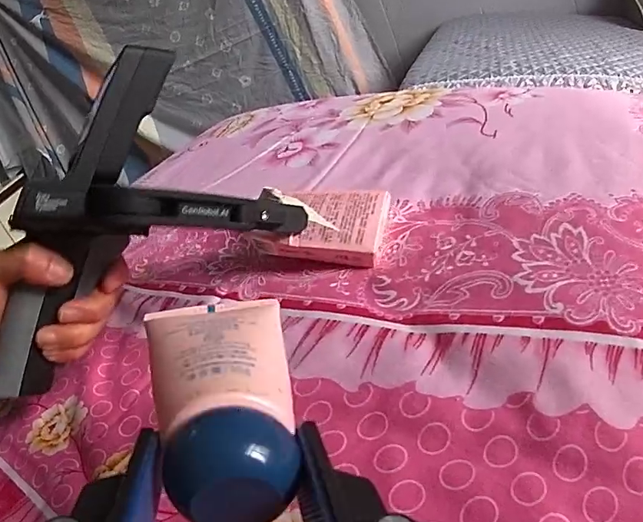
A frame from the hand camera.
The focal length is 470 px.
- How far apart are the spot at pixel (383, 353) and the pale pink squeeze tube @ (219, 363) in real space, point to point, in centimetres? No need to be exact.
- The straight-line distance between the spot at pixel (383, 353) and the pale pink squeeze tube @ (219, 363) is 13 centimetres.
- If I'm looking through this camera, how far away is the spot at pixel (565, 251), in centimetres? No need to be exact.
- The estimated depth of the spot at pixel (565, 251) from the camera is 25 centimetres.
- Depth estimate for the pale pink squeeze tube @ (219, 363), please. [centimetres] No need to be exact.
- In camera coordinates, the pale pink squeeze tube @ (219, 363) has a depth of 12 centimetres.
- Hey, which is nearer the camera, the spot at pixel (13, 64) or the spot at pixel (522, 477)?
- Of the two, the spot at pixel (13, 64) and the spot at pixel (522, 477), the one nearest the camera is the spot at pixel (522, 477).
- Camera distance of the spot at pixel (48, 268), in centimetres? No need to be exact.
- In this image, the depth of the spot at pixel (48, 268) is roughly 22 centimetres.
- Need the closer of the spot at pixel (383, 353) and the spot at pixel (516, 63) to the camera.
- Measured from the camera, the closer of the spot at pixel (383, 353) and the spot at pixel (516, 63) is the spot at pixel (383, 353).
